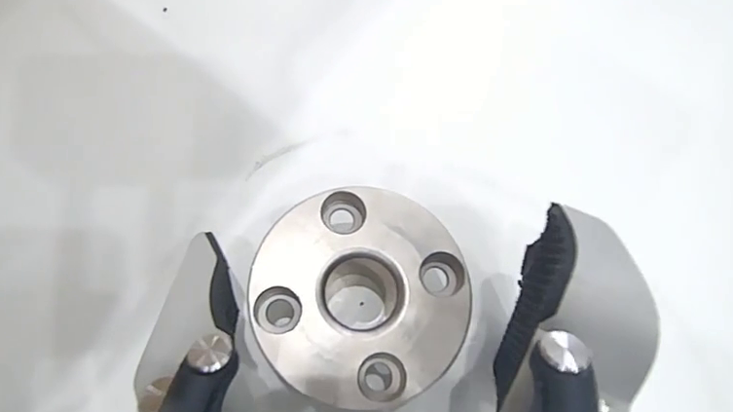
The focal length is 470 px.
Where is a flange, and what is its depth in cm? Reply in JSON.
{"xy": [404, 337], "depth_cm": 10.6}
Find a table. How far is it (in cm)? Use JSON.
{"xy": [633, 32], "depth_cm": 17.9}
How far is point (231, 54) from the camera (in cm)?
16.7
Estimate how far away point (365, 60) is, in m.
0.17
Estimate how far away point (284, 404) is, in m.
0.14
